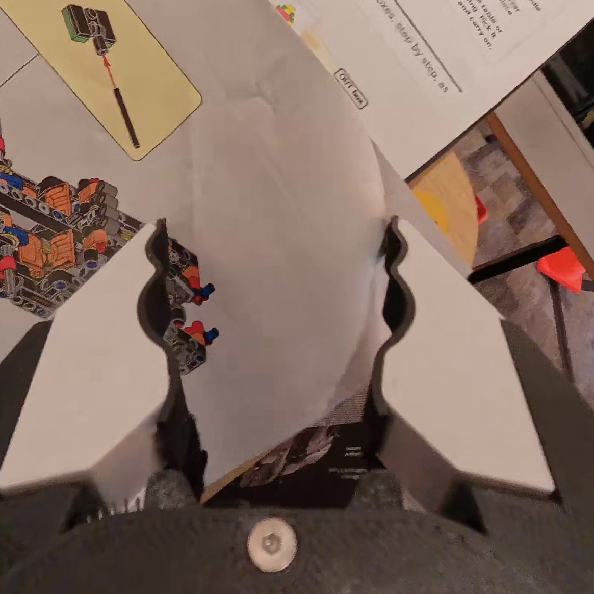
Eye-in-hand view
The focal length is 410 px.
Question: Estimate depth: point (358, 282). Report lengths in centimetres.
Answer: about 15.2 centimetres

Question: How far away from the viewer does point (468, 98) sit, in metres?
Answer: about 0.152 metres

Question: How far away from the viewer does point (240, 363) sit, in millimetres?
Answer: about 155 millimetres

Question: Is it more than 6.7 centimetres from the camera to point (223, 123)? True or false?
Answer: true

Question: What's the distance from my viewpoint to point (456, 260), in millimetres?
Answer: about 154 millimetres

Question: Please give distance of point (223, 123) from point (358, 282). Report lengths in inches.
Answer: about 2.9 inches

